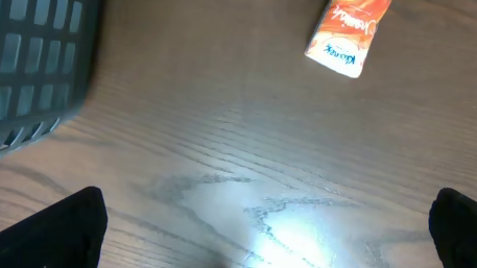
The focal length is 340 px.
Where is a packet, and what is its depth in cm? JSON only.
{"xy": [358, 6], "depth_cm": 28.4}
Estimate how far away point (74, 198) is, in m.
0.083
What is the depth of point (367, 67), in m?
0.318
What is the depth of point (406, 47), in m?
0.314
